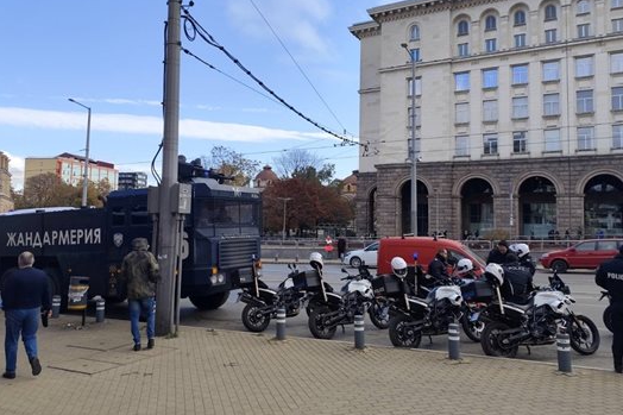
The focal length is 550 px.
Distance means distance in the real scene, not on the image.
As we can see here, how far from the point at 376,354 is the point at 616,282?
11.5 ft

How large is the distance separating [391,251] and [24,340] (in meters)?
9.78

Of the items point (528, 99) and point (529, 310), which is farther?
point (528, 99)

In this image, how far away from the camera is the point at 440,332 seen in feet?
30.6

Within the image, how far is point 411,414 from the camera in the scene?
5584 millimetres

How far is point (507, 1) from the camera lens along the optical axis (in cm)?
5393

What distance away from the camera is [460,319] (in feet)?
31.7

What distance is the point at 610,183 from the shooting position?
174 ft

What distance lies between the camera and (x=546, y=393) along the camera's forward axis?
20.6 feet

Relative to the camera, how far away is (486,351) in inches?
328

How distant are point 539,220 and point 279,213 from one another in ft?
103

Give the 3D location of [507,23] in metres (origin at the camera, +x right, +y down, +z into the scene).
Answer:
(19.29, -18.17, 54.05)

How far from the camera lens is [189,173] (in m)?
12.3

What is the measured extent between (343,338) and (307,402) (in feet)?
13.9

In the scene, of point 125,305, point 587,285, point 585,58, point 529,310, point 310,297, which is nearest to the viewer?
point 529,310

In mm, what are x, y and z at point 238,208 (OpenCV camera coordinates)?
(-1628, 27, 12234)

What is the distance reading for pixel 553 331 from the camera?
8260 mm

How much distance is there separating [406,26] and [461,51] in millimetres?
6694

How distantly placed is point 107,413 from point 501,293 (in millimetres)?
6288

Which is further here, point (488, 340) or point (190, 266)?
point (190, 266)

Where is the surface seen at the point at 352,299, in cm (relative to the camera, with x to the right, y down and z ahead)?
(75, 167, 1003)

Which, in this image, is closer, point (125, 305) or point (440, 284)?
point (440, 284)

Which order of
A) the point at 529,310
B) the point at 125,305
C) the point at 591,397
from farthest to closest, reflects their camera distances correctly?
1. the point at 125,305
2. the point at 529,310
3. the point at 591,397
